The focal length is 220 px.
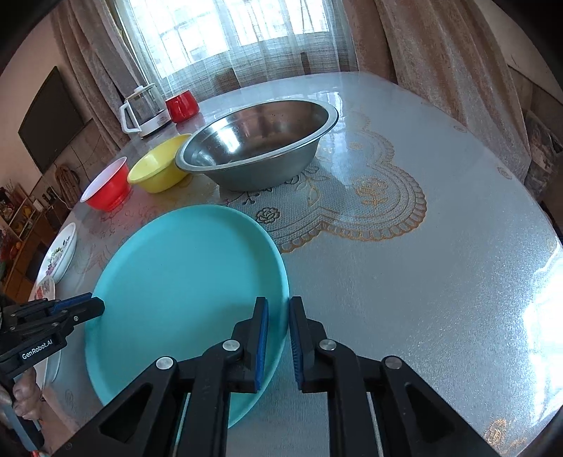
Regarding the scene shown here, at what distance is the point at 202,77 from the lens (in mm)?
787

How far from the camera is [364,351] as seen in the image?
106mm

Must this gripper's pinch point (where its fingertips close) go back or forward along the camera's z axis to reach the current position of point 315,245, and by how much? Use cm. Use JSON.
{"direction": "forward", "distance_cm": 2.8}

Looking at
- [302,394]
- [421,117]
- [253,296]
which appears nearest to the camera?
[302,394]

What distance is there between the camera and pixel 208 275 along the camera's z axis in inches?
6.19

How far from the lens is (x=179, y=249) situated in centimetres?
18.1

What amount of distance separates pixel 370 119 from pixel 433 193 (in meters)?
0.181

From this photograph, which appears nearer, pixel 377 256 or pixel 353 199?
pixel 377 256

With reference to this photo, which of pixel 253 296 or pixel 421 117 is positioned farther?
pixel 421 117

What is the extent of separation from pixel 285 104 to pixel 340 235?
6.78 inches

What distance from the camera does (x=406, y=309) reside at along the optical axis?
0.112 meters

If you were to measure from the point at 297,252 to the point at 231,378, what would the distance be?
0.107 meters

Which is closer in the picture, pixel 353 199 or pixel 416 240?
pixel 416 240

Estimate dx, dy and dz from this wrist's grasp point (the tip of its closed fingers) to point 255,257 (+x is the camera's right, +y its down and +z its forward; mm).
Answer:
(-16, -28, 23)

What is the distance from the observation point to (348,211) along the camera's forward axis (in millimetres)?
170

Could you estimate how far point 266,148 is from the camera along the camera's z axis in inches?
9.77

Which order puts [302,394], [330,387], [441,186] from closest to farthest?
[330,387]
[302,394]
[441,186]

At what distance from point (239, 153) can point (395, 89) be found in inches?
17.53

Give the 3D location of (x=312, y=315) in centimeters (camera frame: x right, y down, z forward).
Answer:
(2.2, 4.3, 12.7)

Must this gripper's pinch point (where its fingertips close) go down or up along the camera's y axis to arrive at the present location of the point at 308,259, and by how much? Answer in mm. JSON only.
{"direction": "up", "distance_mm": 26}

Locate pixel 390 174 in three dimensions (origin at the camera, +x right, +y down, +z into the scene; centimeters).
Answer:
(11.3, -7.1, 18.6)

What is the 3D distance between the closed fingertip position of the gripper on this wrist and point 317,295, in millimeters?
26

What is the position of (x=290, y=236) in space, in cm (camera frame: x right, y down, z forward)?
(1.1, -0.7, 16.8)

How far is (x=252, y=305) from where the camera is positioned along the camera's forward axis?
0.134 m

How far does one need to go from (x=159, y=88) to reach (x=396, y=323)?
1311 millimetres

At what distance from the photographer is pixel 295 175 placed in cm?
20.2

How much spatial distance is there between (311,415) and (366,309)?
71mm
